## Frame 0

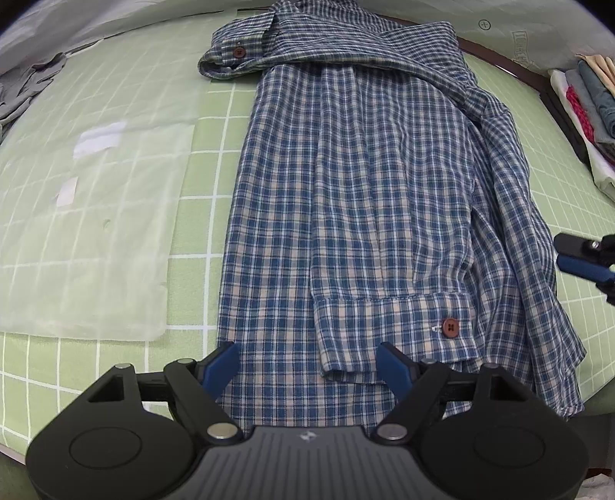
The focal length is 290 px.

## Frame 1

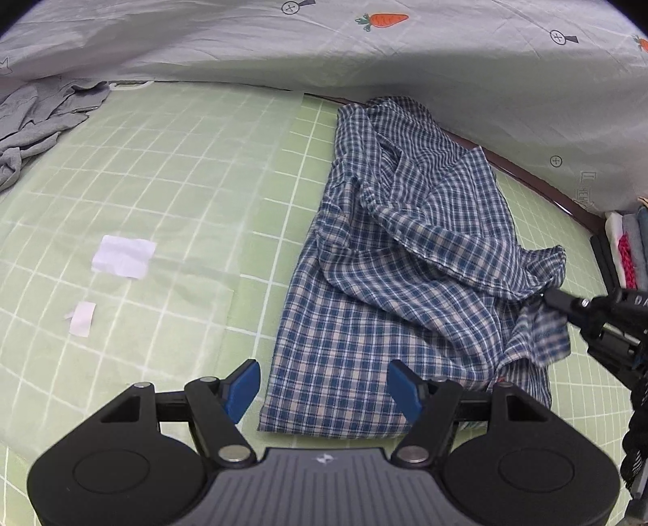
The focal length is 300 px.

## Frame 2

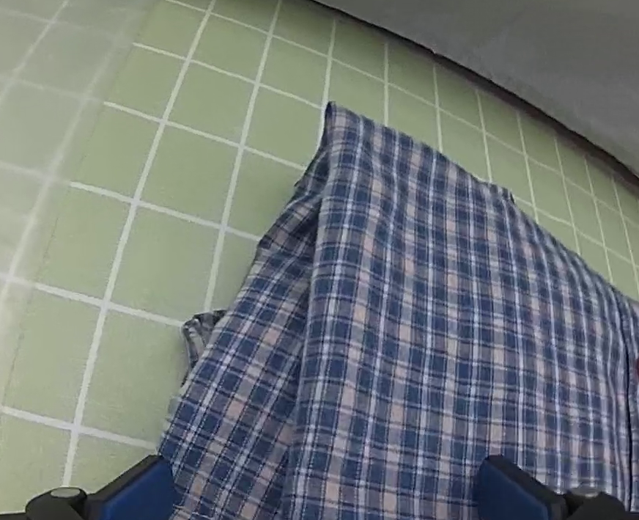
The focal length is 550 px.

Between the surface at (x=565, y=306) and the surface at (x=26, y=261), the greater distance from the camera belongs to the surface at (x=565, y=306).
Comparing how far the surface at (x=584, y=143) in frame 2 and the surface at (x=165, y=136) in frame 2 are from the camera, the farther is the surface at (x=584, y=143) in frame 2.
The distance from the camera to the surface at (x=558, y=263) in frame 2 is 22.3 cm.
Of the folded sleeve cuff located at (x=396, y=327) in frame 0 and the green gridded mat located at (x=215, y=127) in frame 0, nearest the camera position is the folded sleeve cuff.
